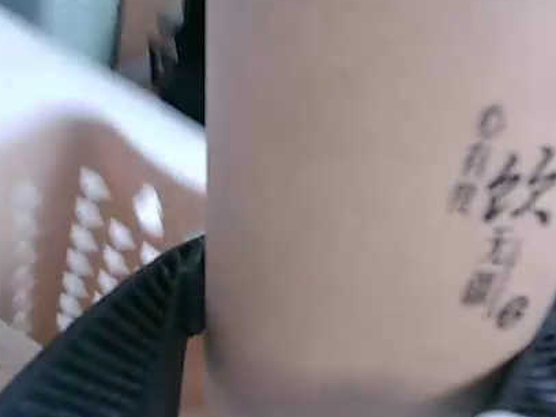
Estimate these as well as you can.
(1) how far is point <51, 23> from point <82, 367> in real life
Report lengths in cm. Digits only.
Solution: 103.2
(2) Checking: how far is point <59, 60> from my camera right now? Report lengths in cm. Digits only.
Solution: 51.0
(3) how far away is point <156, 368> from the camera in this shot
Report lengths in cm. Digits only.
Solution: 9.3
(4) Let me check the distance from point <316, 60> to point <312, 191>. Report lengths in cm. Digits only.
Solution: 1.8
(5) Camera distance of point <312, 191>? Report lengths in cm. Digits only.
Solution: 8.2
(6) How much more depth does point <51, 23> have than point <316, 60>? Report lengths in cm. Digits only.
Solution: 93.1
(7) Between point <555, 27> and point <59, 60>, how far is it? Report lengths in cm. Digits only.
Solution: 50.3
